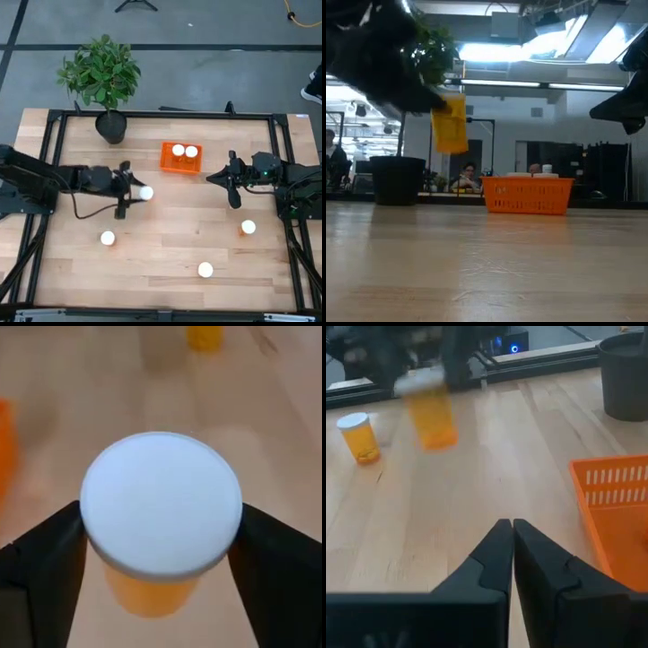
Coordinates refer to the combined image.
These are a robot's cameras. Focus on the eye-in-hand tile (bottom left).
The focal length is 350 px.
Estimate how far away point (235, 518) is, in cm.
9.7
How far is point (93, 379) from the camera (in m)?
0.41
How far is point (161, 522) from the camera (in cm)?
9.7
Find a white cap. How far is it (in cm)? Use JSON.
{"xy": [161, 503], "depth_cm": 10.0}
